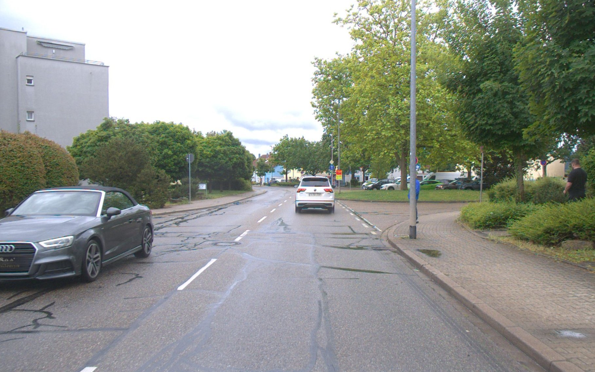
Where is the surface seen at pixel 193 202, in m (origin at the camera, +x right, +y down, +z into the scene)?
(-6.74, 1.01, 34.46)

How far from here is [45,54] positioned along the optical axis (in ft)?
150

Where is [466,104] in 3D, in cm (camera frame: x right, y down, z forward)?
(559, -257, 1734)

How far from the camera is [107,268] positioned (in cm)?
867

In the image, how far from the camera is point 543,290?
6.84m

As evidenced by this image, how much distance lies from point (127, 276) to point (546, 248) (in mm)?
7928

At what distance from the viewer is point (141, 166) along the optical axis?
2895cm

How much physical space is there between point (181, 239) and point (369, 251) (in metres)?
5.11

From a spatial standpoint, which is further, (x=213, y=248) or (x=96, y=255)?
(x=213, y=248)

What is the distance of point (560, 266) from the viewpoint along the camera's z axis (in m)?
8.44

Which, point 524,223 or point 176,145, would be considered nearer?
point 524,223

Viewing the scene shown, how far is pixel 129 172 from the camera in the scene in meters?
27.7

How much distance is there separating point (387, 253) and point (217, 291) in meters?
4.89

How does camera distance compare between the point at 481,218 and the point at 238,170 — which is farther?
the point at 238,170

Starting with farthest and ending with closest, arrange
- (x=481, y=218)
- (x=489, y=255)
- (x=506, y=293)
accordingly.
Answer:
(x=481, y=218) > (x=489, y=255) > (x=506, y=293)

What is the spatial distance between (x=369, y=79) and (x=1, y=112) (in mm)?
29459

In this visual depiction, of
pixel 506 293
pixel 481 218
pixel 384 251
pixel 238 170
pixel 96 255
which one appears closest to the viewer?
pixel 506 293

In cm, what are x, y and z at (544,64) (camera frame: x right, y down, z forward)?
(477, -223, 1006)

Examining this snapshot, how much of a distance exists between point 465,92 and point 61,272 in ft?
43.8

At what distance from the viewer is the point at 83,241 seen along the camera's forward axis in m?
8.07

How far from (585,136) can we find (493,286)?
6754 mm

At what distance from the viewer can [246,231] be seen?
15560 mm

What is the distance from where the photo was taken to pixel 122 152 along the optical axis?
2718 centimetres
